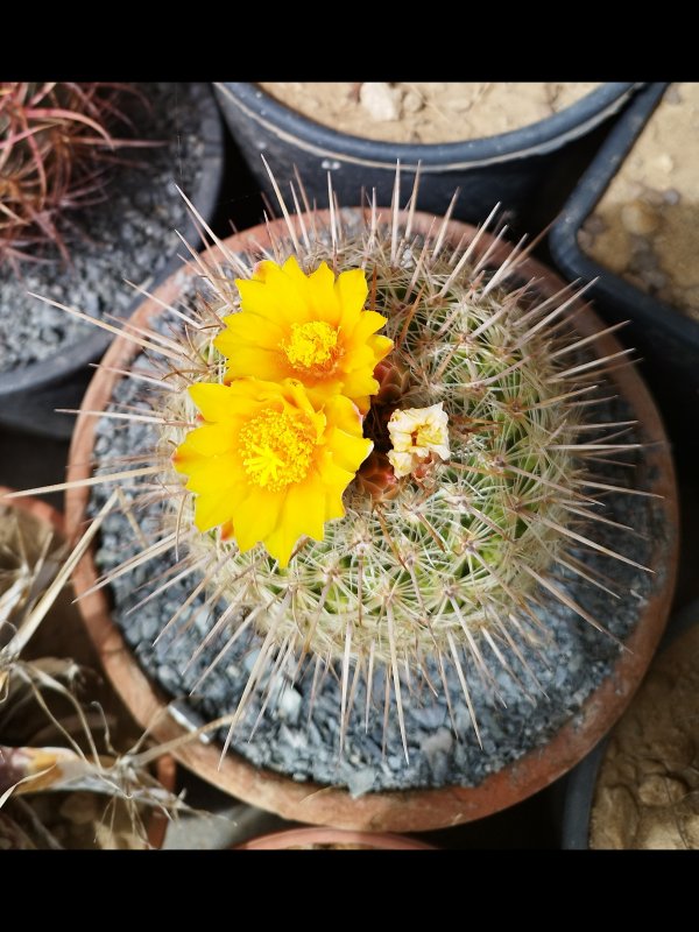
measured depth of the terracotta pot at pixel x=416, y=799 (mm) = 337
measured depth of the black plastic pot at pixel x=439, y=162 (mm) = 369
measured depth of the globular green cactus at pixel x=425, y=512 (mm) = 270
required jaw opening for the globular green cactus at pixel x=425, y=512 (mm) = 111
